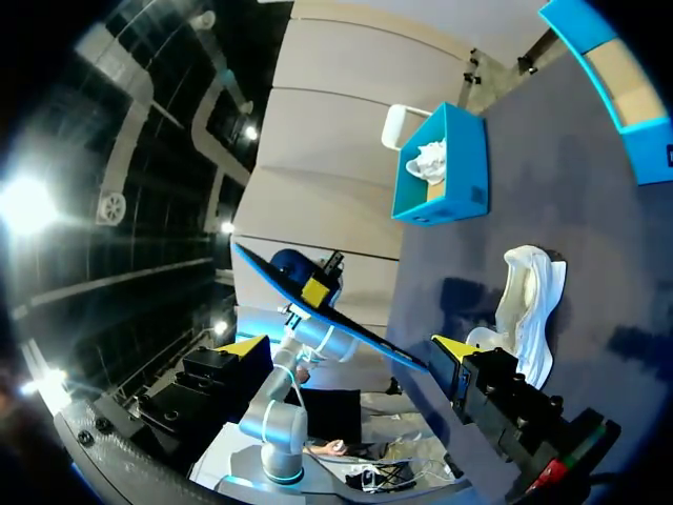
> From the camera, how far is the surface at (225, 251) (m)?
about 5.51 metres
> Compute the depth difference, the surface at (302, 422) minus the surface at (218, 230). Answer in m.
about -4.84 metres
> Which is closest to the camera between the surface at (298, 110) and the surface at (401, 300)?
the surface at (401, 300)
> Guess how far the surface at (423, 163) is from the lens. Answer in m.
about 0.65 metres
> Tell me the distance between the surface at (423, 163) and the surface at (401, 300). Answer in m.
about 0.59 metres
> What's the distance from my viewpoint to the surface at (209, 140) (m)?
about 3.69 metres
